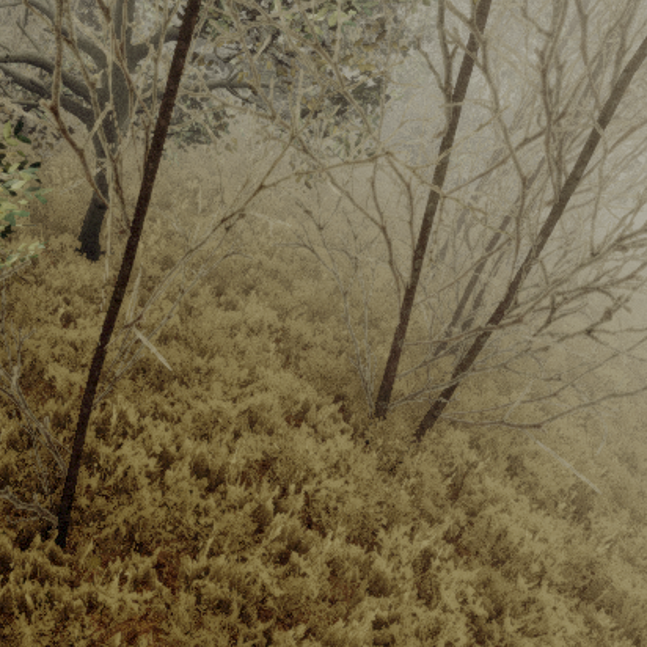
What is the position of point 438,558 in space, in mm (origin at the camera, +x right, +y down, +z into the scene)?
(1159, 2387, 5286)

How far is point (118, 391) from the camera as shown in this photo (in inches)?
205

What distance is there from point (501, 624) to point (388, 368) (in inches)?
106

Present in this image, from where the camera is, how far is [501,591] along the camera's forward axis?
4.93 m

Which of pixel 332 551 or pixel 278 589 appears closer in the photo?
pixel 278 589

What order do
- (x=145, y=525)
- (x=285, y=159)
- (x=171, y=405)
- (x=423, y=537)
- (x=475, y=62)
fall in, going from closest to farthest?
1. (x=475, y=62)
2. (x=145, y=525)
3. (x=423, y=537)
4. (x=171, y=405)
5. (x=285, y=159)

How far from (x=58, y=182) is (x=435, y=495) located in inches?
325

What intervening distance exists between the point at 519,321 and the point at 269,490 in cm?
306

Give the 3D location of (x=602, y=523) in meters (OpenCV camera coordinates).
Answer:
(3.44, 2.47, 6.53)

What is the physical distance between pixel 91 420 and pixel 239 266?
4.40 meters

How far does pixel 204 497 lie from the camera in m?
4.96

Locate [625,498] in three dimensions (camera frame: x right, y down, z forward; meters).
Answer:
(3.96, 2.29, 6.93)

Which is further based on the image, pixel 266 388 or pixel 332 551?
pixel 266 388

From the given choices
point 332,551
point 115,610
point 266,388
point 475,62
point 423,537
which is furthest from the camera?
point 266,388

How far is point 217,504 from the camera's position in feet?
16.1

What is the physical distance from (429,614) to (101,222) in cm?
673

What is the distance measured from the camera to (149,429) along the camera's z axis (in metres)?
4.91

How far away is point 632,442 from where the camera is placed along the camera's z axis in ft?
29.5

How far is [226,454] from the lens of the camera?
509 cm

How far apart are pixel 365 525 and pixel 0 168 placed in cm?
488

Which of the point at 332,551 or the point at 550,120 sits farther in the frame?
the point at 332,551

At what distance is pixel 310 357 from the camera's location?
7.33 metres

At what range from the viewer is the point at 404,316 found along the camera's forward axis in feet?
18.1
